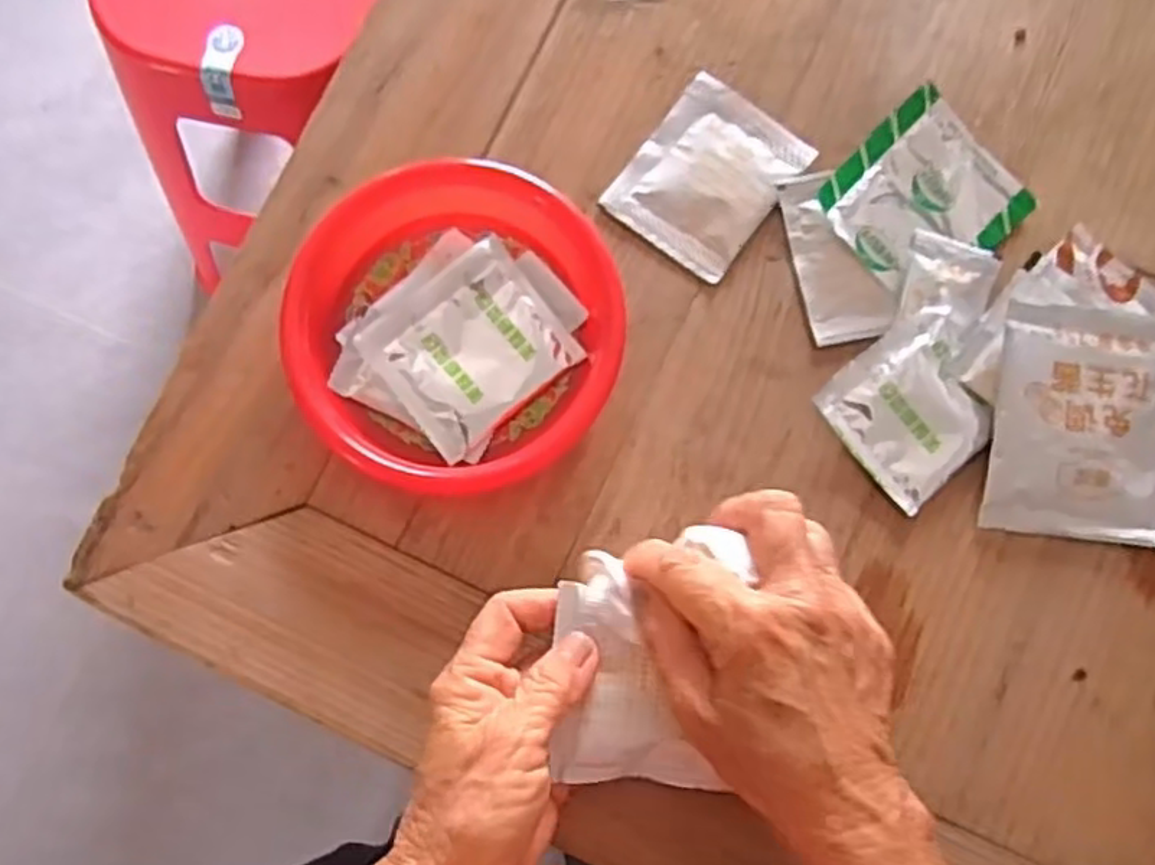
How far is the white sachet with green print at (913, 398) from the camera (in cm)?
38.6
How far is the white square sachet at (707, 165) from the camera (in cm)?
40.6
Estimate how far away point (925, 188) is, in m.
0.389
